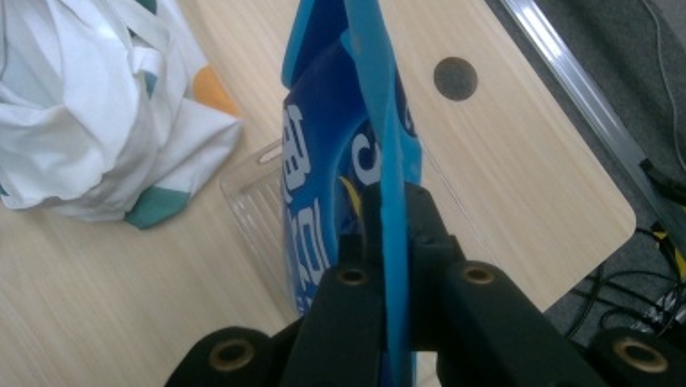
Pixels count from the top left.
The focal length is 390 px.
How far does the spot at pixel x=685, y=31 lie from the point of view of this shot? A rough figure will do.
118 cm
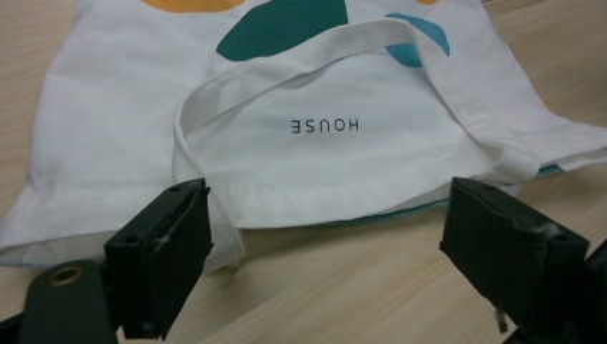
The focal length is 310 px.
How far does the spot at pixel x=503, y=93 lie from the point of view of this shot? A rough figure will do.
27 cm
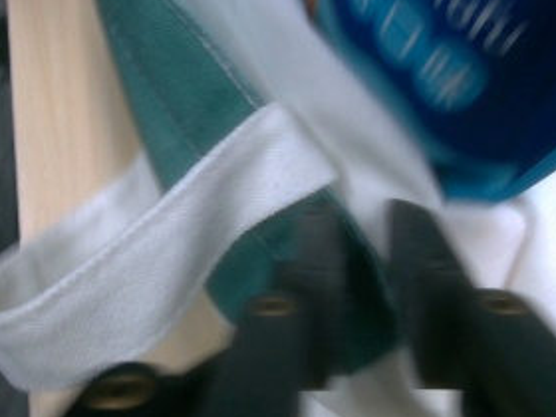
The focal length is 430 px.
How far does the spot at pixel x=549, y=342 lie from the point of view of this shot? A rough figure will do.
6 cm
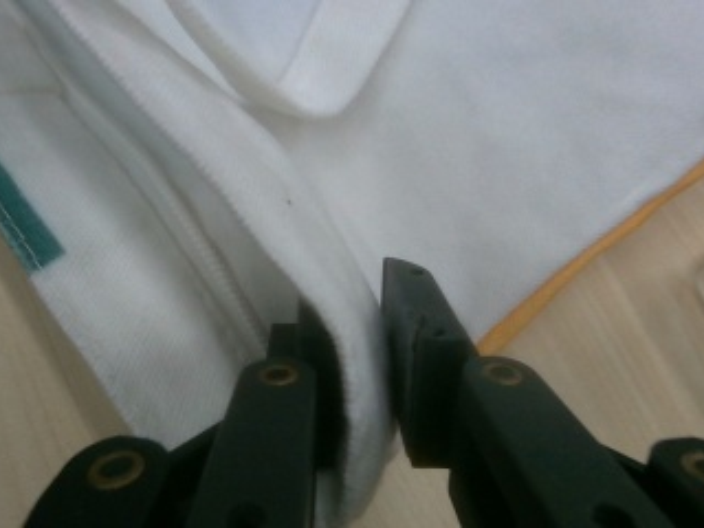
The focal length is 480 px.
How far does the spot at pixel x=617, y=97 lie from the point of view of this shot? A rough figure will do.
17 cm
